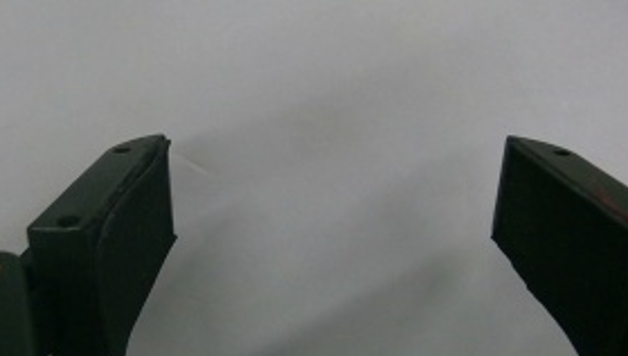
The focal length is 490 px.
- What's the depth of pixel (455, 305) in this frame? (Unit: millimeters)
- about 115 mm
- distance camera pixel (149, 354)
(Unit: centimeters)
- about 10.4 cm
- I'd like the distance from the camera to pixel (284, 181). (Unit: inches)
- about 4.8 in
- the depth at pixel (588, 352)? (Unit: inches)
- about 3.0 in
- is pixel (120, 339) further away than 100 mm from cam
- no
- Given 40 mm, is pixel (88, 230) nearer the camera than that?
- no
